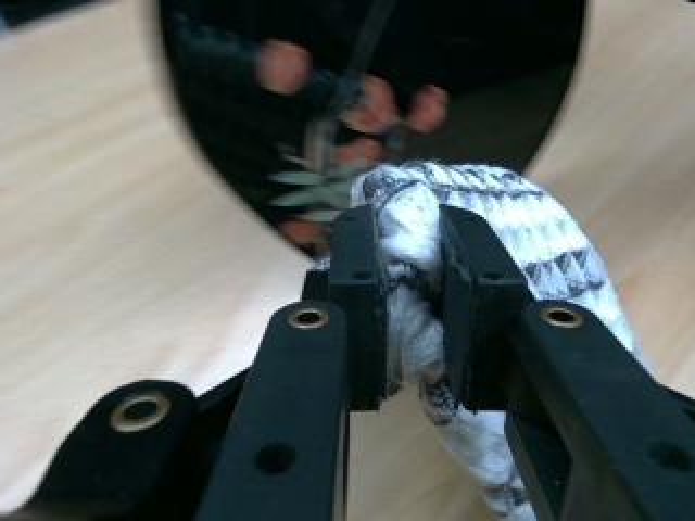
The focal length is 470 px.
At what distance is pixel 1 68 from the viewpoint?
370 mm

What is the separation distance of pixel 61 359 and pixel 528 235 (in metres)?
0.208

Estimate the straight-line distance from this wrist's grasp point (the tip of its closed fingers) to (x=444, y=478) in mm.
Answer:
119

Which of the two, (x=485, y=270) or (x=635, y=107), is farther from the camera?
(x=635, y=107)

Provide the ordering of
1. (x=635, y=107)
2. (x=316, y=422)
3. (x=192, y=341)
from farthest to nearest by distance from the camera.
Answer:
(x=635, y=107) → (x=192, y=341) → (x=316, y=422)

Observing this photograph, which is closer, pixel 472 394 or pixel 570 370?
pixel 570 370

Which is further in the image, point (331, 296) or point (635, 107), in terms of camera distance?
point (635, 107)

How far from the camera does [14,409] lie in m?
0.206

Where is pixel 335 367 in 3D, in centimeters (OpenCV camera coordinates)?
(-0.2, 1.5, 6.4)

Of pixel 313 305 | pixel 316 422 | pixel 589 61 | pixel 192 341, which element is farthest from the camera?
pixel 589 61

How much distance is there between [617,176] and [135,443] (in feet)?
0.993

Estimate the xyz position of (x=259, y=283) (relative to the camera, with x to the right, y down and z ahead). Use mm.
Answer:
(-44, 11, 241)

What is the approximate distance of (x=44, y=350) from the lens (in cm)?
22.2

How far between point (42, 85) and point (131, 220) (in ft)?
0.559

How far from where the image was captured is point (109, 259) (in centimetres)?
25.4

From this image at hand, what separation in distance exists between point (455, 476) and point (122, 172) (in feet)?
0.829

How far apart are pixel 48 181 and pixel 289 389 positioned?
11.61 inches

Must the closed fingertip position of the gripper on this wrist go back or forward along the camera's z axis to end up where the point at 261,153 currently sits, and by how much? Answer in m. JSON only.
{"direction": "forward", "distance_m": 0.065}

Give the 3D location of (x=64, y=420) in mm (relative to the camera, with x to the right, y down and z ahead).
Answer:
(-118, 67, 202)

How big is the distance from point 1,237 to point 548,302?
29.2 cm

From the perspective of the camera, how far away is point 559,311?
75 millimetres

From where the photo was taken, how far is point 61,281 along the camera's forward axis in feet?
0.806

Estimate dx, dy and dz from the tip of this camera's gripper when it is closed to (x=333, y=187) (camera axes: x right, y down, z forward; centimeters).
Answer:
(-1.6, -2.3, 7.4)

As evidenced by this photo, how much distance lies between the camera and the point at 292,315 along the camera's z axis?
7.6 cm

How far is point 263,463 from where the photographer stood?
2.06 inches

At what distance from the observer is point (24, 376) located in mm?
215

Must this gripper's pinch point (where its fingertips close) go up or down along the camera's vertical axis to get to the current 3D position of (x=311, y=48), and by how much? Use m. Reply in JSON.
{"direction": "up", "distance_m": 0.064}
